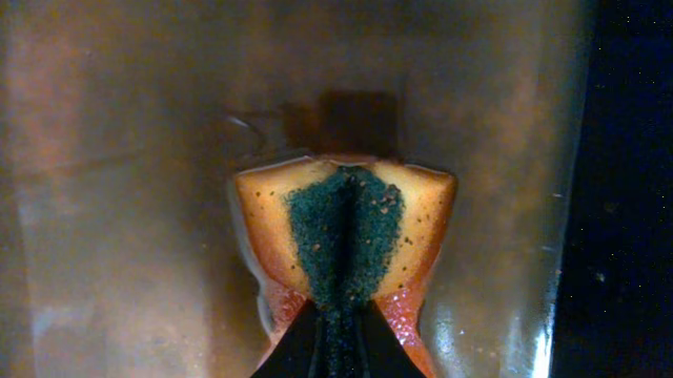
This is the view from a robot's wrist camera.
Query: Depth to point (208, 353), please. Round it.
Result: 4 in
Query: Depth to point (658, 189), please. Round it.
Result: 3 in
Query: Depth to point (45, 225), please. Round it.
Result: 4 in
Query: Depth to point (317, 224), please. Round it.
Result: 3 in
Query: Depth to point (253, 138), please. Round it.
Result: 4 in
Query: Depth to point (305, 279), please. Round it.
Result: 3 in
